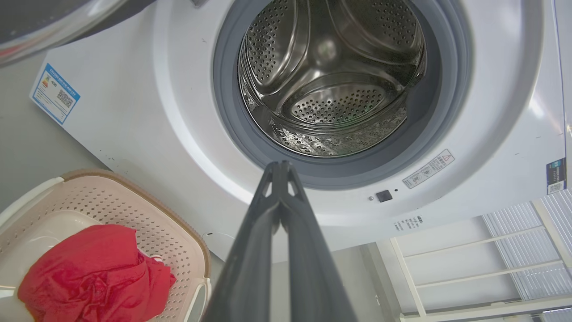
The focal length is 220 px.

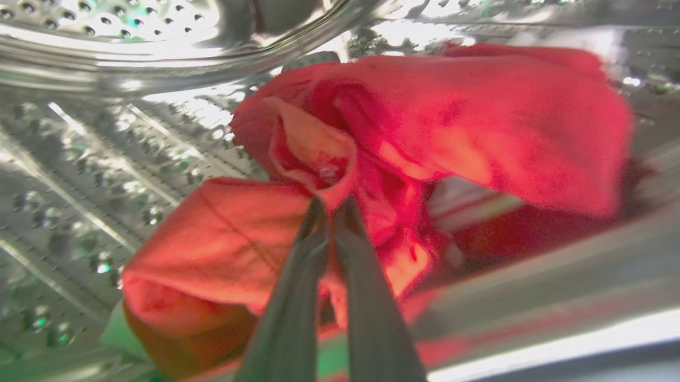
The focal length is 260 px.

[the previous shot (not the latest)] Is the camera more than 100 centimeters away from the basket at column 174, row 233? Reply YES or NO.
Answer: NO
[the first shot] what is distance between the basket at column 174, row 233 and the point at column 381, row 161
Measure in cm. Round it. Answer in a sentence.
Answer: That's roughly 41 centimeters.
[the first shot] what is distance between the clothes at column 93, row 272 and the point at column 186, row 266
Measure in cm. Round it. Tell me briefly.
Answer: Just about 16 centimeters.
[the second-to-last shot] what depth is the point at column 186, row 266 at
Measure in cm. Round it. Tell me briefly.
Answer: Somewhere near 44 centimeters.
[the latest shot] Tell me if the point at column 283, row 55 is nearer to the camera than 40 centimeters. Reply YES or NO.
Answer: YES
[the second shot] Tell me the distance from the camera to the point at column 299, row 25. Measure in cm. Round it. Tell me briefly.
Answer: 27 centimeters or so.
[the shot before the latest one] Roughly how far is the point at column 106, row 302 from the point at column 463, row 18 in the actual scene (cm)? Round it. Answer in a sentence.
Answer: That's roughly 59 centimeters.
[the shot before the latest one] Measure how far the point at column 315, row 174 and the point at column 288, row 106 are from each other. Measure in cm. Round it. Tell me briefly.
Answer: Estimated: 39 centimeters.
